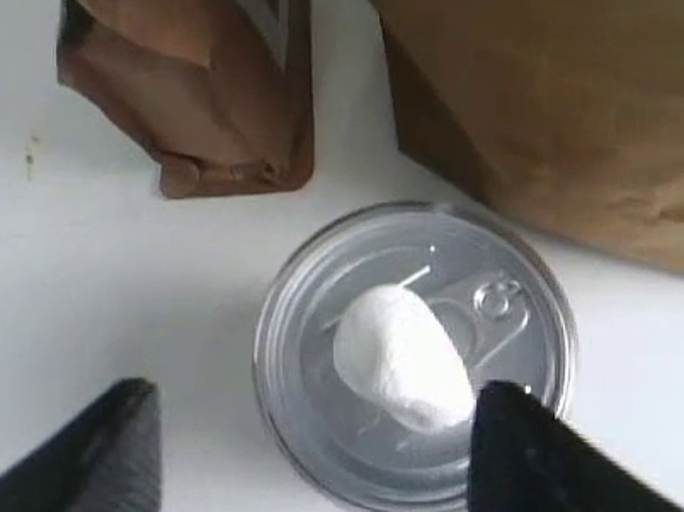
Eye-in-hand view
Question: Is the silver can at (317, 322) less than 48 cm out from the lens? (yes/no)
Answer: yes

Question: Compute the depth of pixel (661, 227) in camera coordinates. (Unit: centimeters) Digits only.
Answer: 26.0

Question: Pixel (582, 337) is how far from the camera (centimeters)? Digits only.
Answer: 30.5

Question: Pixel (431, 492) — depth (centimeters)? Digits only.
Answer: 18.9

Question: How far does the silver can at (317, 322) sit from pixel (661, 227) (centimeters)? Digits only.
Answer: 12.0

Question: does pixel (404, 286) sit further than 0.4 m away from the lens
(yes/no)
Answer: no

